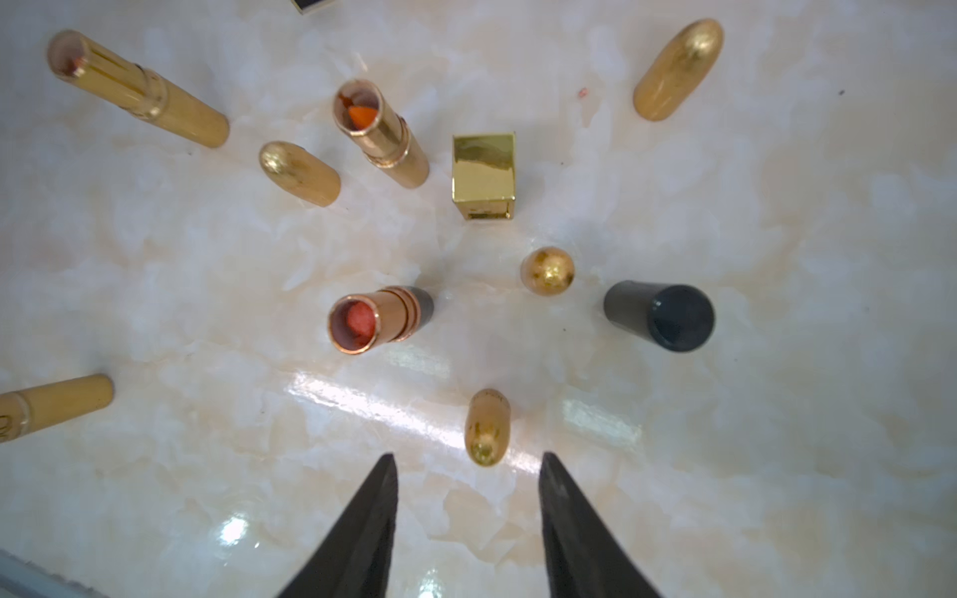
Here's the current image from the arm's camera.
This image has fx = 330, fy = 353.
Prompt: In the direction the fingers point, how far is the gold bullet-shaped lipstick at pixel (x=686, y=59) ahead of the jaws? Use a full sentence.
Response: Ignoring sideways offset, the gold bullet-shaped lipstick at pixel (x=686, y=59) is ahead of the fingertips along the gripper's axis by 0.074 m.

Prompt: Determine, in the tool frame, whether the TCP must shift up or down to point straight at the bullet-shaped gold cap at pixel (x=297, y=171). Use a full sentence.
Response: For pointing at the bullet-shaped gold cap at pixel (x=297, y=171), the required vertical shift in the gripper's frame is up.

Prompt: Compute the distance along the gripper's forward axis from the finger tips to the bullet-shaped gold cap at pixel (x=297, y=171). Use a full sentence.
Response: Measured along the approach axis, the fingertips are short of the bullet-shaped gold cap at pixel (x=297, y=171) by 0.077 m.

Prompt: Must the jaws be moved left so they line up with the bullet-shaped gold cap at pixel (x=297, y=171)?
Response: yes

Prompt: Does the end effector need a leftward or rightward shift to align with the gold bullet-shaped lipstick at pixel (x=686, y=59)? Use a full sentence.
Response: Aligning the TCP with the gold bullet-shaped lipstick at pixel (x=686, y=59) requires a shift to the right.

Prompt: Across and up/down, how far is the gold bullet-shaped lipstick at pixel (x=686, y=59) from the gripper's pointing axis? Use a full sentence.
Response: Aligning the claw with the gold bullet-shaped lipstick at pixel (x=686, y=59) in the gripper's own frame takes 0.075 m to the right and 0.102 m up.

